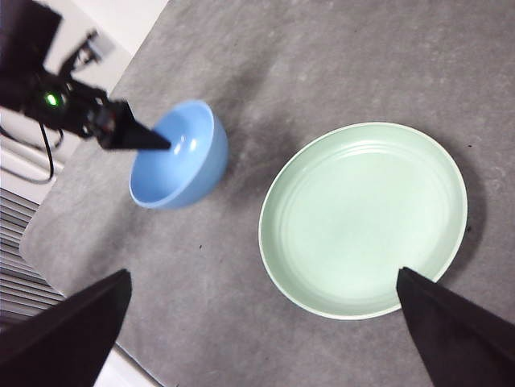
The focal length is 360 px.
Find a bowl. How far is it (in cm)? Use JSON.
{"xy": [172, 177], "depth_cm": 47.4}
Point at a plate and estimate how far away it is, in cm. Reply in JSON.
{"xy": [367, 203], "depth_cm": 36.2}
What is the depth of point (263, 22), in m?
0.614
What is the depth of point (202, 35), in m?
0.710
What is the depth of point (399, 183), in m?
0.352
